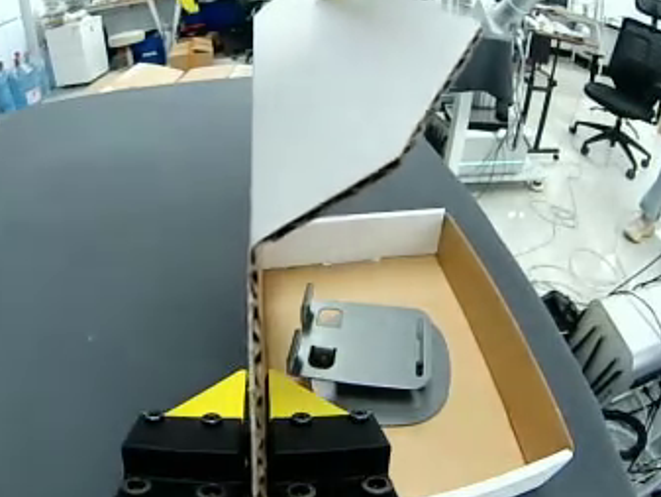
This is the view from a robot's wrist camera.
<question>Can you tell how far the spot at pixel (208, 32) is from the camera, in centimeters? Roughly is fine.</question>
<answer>370 cm</answer>
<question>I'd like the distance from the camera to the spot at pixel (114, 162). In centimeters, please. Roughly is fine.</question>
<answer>42 cm</answer>
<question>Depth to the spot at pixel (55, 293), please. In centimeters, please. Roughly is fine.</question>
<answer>26 cm</answer>
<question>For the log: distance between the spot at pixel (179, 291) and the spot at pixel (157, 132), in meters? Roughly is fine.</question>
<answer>0.30 m</answer>
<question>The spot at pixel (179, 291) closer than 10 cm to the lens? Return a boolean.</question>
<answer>false</answer>
